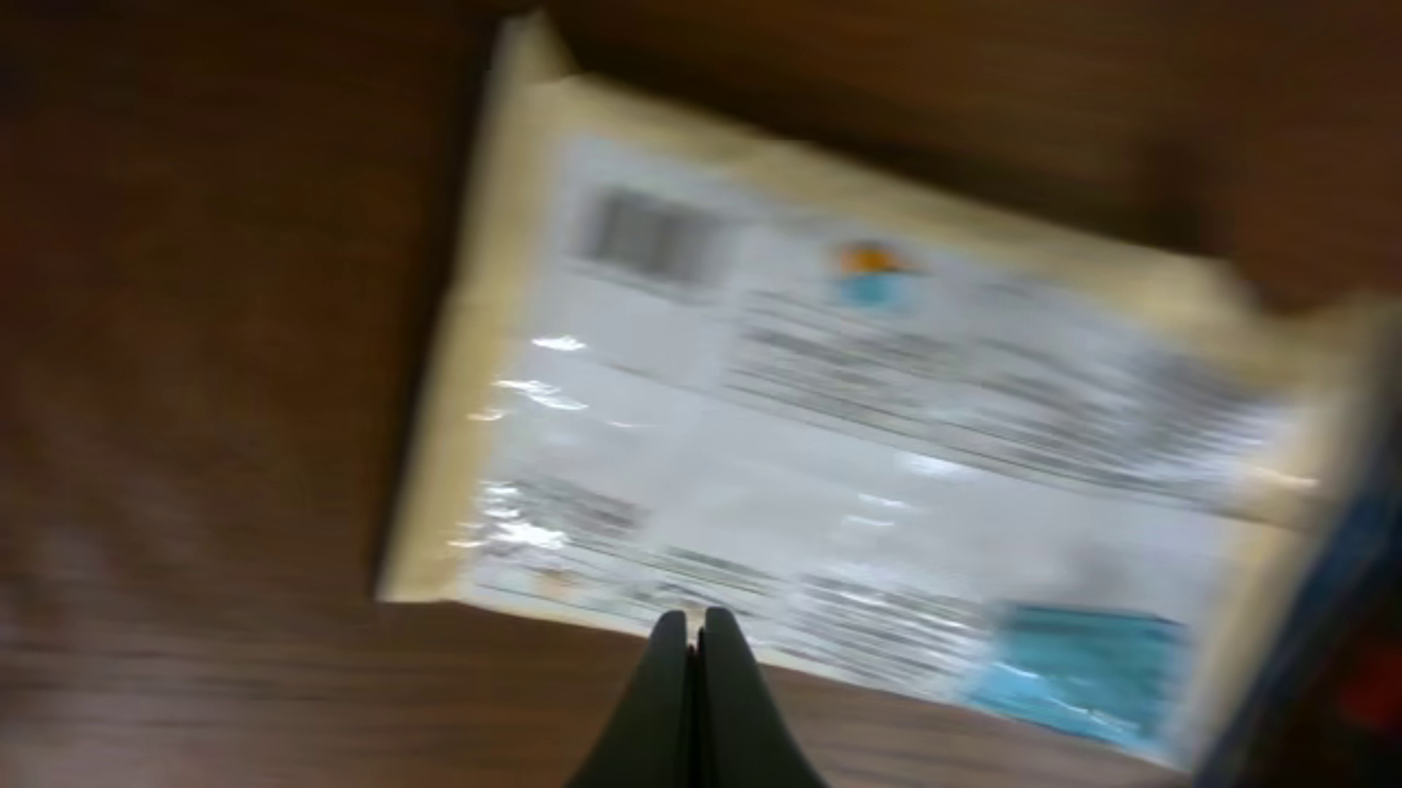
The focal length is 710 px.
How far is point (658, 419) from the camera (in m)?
0.181
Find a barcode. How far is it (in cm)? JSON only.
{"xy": [649, 241], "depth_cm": 17.2}
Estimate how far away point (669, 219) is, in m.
0.171
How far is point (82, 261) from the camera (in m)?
0.165
